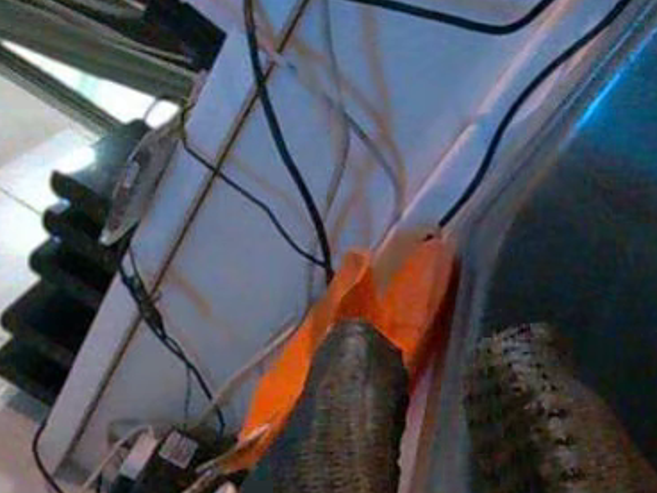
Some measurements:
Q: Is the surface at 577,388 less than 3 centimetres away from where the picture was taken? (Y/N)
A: N
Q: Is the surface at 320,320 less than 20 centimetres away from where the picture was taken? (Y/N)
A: N
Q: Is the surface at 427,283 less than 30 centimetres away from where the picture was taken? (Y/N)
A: N
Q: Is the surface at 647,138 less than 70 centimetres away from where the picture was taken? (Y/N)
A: Y
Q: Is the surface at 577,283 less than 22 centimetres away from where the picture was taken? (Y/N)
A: N
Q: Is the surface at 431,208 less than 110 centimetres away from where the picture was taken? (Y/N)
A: Y
